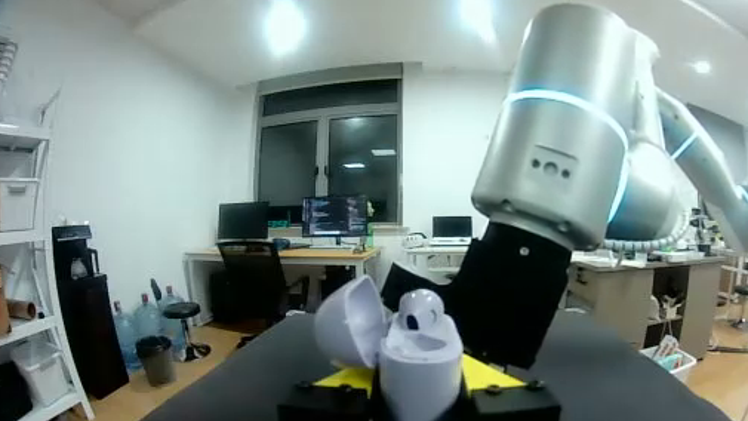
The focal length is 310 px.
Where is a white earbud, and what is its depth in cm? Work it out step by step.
Location: (422, 307)
Edge pixels: (398, 307), (444, 312)
Apparent size = sqrt((444 - 398)^2 + (312 - 307)^2) = 46 px
Physical size ≈ 1.6 cm
Depth = focal length * physical size / apparent size = 310 * 1.6 / 46 = 10.8 cm
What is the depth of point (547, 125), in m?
0.16
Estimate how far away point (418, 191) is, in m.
2.86
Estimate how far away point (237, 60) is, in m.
2.17
